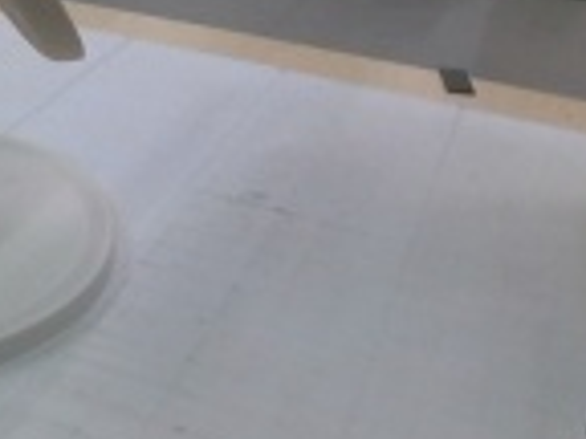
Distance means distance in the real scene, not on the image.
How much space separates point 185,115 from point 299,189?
0.363 ft

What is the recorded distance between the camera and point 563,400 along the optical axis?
0.40 meters

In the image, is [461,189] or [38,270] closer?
[38,270]

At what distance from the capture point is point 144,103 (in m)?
0.59

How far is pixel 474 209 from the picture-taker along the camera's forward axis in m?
0.53

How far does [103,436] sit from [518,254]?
0.26 m

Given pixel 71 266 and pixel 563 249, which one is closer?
pixel 71 266

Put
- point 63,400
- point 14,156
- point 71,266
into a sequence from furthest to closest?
1. point 14,156
2. point 71,266
3. point 63,400

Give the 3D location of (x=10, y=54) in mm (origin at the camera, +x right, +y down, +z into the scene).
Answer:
(-212, -124, 639)

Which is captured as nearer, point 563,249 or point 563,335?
point 563,335

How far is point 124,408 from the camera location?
350mm

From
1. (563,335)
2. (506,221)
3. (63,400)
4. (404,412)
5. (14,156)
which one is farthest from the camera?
(506,221)

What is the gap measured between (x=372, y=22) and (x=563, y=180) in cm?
218.3

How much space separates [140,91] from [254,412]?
314 mm

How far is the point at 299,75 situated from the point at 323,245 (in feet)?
0.75

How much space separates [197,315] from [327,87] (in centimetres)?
28.9

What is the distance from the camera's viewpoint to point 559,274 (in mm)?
486

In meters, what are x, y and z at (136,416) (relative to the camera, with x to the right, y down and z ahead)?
(-0.063, 0.079, 0.349)

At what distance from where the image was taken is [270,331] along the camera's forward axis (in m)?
0.41

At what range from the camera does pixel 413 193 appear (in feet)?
1.76

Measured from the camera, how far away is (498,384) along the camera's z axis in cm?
40.2

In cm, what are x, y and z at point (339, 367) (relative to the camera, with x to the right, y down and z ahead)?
(1.8, 6.4, 39.3)

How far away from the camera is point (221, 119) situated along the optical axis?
23.21 inches
